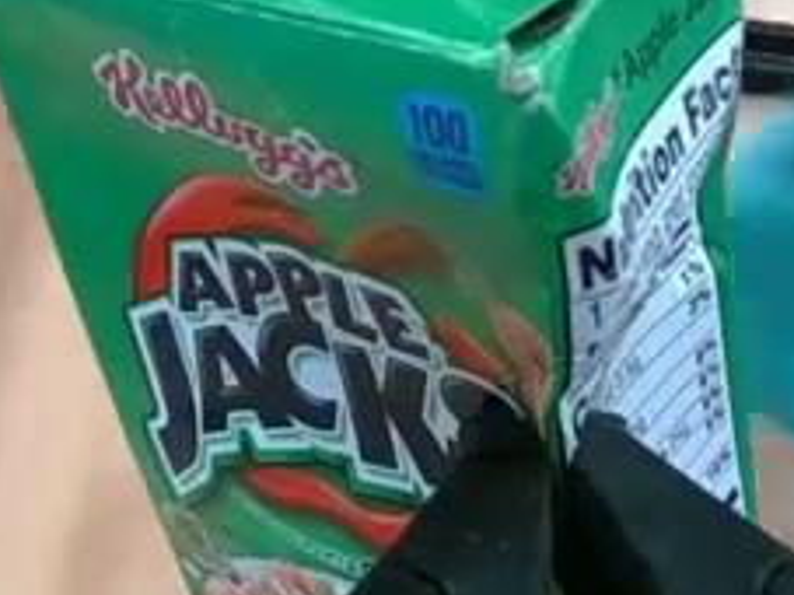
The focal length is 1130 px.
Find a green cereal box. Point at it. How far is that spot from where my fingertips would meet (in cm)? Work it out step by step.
Where the fingertips would meet: pixel (541, 456), depth ≈ 10.9 cm
Green cereal box: pixel (369, 64), depth ≈ 9.1 cm
Forward = object depth - fingertip depth = 9.1 - 10.9 = -1.8 cm
Right of the fingertips ≈ -1.6 cm
Down from the fingertips ≈ -3.4 cm
Total distance = √(forward² + right² + down²) = √((-1.8)² + (-1.6)² + (-3.4)²) = 4.2 cm
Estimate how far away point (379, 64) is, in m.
0.091
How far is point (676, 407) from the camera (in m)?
0.117
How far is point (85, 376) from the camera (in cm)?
41.3
